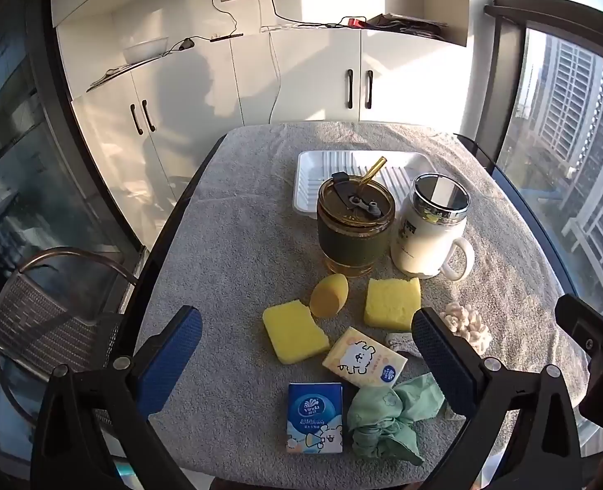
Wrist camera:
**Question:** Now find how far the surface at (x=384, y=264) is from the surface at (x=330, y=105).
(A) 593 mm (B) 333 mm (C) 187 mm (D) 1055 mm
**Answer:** A

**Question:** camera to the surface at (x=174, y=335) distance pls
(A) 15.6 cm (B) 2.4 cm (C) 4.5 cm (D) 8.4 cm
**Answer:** D

